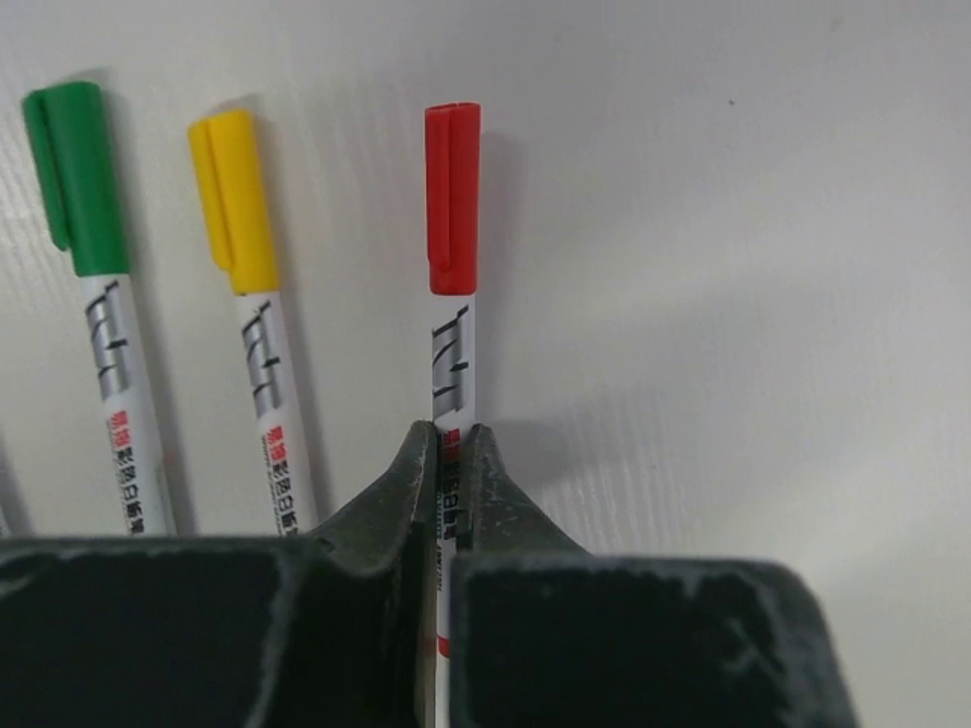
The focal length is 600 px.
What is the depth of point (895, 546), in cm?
19.1
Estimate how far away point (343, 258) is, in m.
0.148
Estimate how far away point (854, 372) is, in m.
0.178
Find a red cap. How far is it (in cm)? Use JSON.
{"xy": [452, 125], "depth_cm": 11.4}
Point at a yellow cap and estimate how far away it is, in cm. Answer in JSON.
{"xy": [223, 137], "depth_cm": 13.2}
